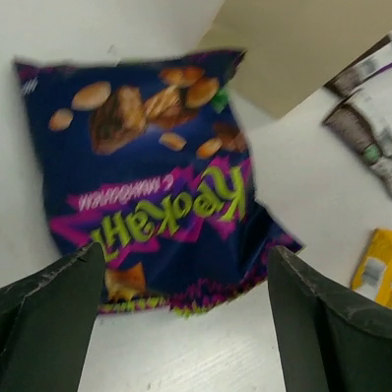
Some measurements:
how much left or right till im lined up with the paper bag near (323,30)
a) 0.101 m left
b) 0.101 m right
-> b)
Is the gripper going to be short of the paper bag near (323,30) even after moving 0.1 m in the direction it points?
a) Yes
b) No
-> a)
